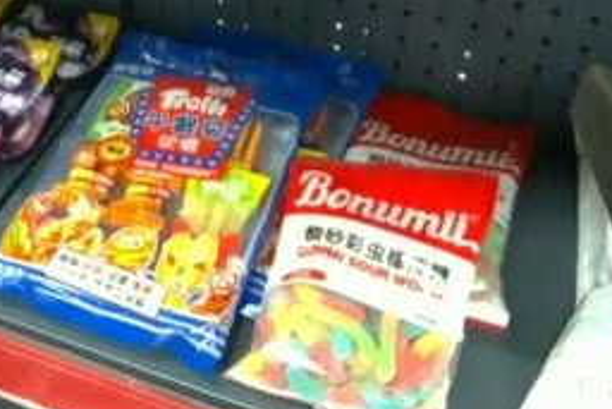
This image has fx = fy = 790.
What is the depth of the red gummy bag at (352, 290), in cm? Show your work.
Physical size: about 11.6 cm
Edges: (266, 270), (466, 318)
Size in pixels = sqrt((466 - 266)^2 + (318 - 270)^2) = 206 px
Depth = focal length * physical size / size in pixels = 790 * 11.6 / 206 = 44.5 cm
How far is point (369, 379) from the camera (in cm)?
42.3
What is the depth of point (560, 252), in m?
0.515
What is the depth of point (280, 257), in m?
0.472
